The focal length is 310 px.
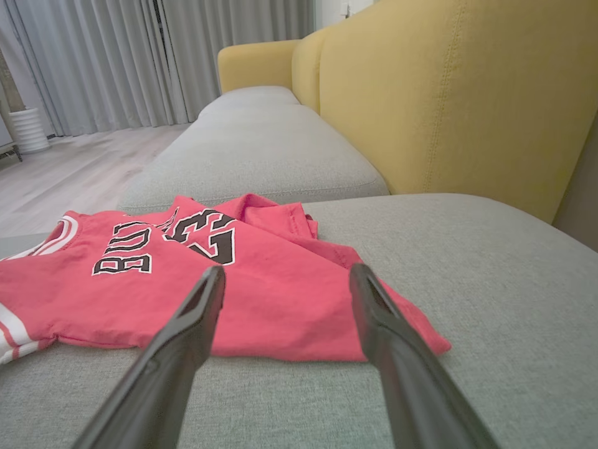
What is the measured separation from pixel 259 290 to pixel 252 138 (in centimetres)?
64.0

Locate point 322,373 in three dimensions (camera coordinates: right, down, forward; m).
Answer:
(0.014, 0.090, 0.179)

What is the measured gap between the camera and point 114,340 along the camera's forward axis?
19.2 cm

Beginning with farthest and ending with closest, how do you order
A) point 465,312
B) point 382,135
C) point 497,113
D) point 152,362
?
point 382,135
point 497,113
point 465,312
point 152,362

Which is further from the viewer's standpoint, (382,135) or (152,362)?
(382,135)

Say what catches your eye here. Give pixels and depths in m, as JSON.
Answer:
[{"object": "yellow backrest", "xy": [463, 93], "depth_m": 0.493}]

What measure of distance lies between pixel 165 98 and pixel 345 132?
2.990m

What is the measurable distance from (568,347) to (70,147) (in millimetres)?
3553

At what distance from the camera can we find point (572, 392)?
0.552ft

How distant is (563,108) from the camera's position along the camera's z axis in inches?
20.06

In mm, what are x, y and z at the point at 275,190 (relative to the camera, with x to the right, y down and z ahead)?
(-44, -62, 573)

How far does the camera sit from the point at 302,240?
0.271 m

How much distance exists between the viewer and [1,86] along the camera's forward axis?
2.492 metres

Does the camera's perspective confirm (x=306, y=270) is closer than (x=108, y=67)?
Yes

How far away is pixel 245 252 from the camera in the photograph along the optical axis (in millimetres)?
264

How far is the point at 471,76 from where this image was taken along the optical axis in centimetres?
48.2

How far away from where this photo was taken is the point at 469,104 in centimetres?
49.9

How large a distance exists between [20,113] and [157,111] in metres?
1.230
